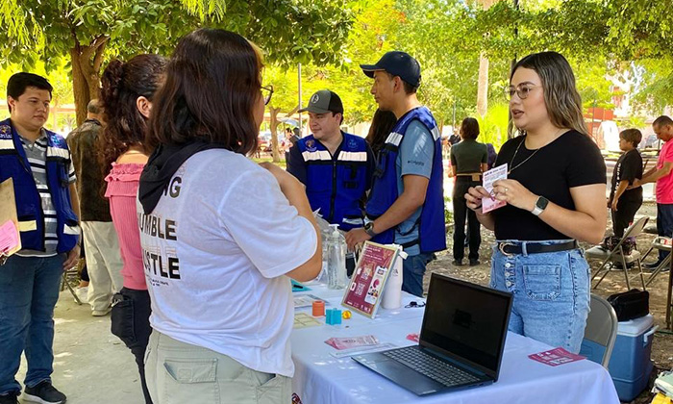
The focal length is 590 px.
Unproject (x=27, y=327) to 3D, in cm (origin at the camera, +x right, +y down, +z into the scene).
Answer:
(-183, 74, 349)

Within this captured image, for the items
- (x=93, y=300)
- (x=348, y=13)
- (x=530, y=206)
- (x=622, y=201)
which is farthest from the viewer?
(x=622, y=201)

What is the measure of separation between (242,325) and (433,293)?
2.72ft

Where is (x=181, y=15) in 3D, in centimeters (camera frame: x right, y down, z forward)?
(-140, -168, 532)

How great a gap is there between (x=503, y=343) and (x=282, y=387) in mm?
653

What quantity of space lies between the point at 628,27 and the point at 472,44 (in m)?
4.39

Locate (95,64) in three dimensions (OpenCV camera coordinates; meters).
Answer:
(-2.66, -1.51, 6.50)

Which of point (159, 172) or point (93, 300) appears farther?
point (93, 300)

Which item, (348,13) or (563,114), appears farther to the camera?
(348,13)

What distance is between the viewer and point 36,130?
3.55m

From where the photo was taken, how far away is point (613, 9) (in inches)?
280

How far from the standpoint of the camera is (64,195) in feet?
12.1

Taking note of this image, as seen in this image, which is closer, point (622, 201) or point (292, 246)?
point (292, 246)

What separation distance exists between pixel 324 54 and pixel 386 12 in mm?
12782

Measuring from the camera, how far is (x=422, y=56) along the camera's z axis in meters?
24.6

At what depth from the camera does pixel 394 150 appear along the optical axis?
3236 millimetres

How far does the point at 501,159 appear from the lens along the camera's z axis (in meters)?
2.60

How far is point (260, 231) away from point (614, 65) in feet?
52.6

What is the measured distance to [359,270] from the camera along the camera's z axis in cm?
264

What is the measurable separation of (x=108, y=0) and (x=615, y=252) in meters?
5.56

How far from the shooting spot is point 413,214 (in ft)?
10.6

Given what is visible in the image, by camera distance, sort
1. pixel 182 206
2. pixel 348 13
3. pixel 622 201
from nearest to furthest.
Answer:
pixel 182 206
pixel 348 13
pixel 622 201

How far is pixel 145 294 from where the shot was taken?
7.32 feet
